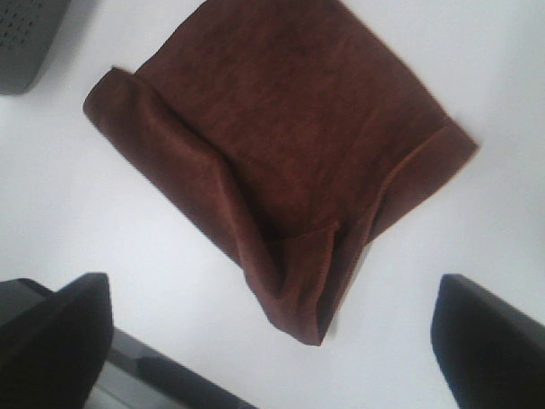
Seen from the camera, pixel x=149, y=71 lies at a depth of 42.2 centimetres.
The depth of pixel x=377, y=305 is 36.9 centimetres.
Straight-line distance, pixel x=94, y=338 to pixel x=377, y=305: 29.3 centimetres.
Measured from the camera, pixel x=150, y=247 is 43.3 centimetres away.
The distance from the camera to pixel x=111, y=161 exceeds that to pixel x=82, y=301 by 34.6 centimetres.
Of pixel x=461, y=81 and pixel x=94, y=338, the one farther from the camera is pixel x=461, y=81.
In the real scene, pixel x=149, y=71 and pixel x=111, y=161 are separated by 9.8 centimetres, point to point.
